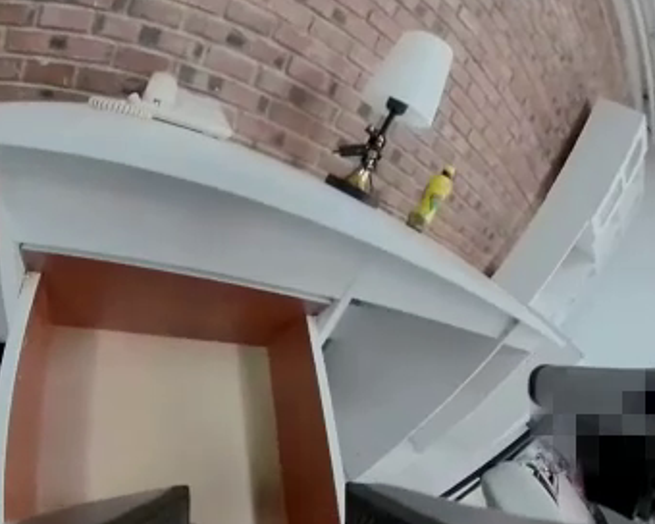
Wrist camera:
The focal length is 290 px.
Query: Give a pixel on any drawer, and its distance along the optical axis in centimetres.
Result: [157, 420], 24 cm
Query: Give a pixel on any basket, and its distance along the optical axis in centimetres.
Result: Basket not visible.
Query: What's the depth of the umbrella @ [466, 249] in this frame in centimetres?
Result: Not in the image.
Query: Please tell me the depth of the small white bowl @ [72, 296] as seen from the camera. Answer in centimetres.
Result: Not visible.
